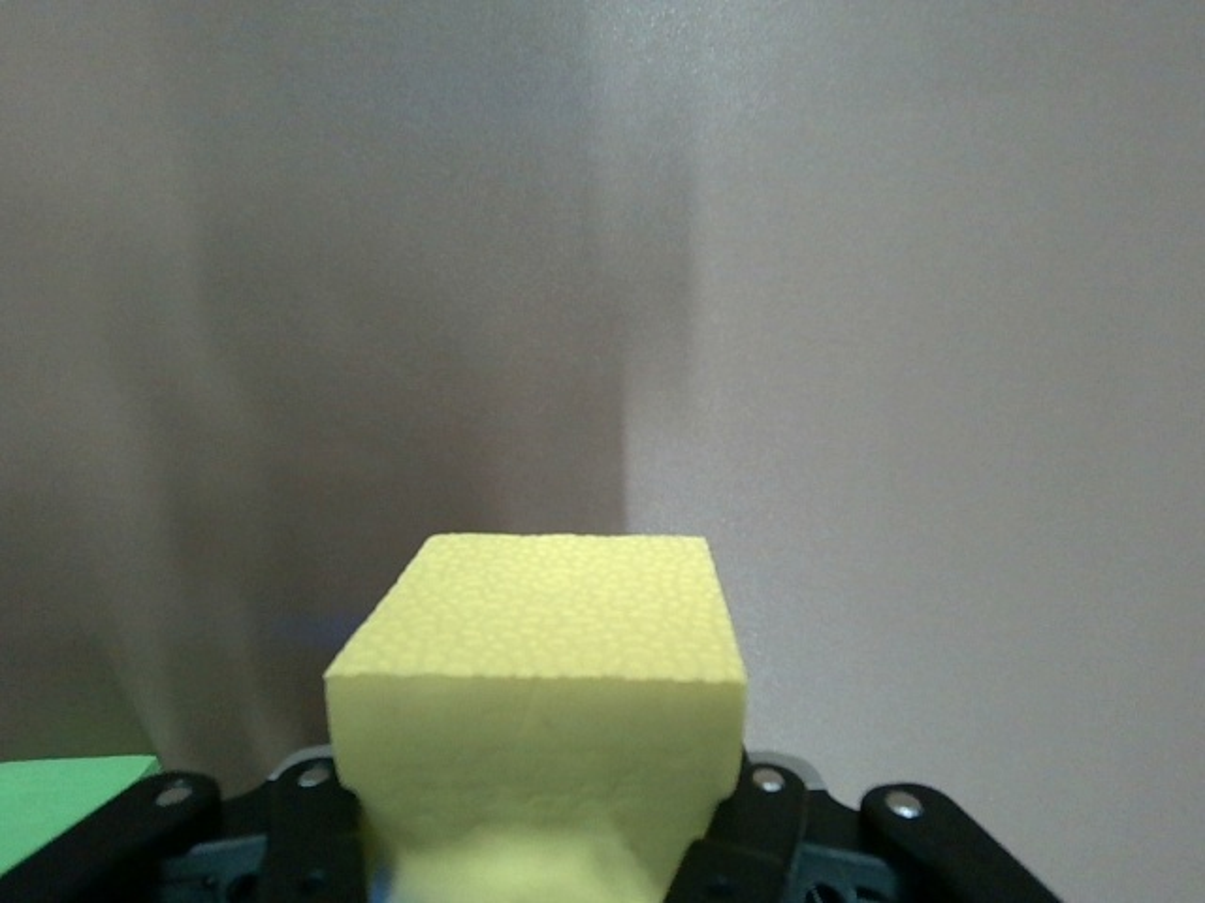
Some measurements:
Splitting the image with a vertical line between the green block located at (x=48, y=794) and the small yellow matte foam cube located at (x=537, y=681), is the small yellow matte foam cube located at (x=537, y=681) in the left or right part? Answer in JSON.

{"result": "right"}

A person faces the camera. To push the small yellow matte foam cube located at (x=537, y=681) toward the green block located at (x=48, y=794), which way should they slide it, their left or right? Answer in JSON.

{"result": "right"}

